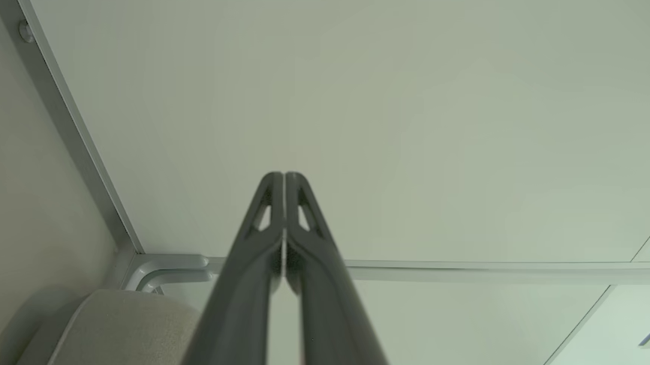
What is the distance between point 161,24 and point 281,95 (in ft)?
0.712

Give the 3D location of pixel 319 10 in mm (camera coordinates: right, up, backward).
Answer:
(-6, 248, -512)

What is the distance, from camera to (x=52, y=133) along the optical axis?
2.092ft

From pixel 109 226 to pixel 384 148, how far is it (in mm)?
685

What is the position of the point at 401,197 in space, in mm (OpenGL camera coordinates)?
(153, -28, -761)

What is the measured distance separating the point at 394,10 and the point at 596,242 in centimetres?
68.3

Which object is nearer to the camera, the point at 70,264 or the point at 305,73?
the point at 305,73

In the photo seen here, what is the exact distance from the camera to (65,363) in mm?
497

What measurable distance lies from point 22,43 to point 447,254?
960mm

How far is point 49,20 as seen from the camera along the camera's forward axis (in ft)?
1.625

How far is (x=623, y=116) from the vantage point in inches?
24.81

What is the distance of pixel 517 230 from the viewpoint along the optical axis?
32.32 inches

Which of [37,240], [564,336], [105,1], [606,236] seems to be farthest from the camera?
[564,336]

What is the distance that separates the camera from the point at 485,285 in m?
0.941

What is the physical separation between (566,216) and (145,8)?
2.838ft

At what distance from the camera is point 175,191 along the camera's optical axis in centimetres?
74.5

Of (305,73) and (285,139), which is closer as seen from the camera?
(305,73)

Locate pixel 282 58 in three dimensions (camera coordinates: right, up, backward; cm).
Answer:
(-6.5, 19.5, -56.0)

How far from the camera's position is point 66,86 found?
57.1cm

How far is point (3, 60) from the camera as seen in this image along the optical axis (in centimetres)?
51.1

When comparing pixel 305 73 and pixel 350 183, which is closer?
pixel 305 73

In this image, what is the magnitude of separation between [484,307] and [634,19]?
72.9cm

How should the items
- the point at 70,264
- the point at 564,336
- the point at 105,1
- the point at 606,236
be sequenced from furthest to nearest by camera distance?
the point at 564,336
the point at 606,236
the point at 70,264
the point at 105,1
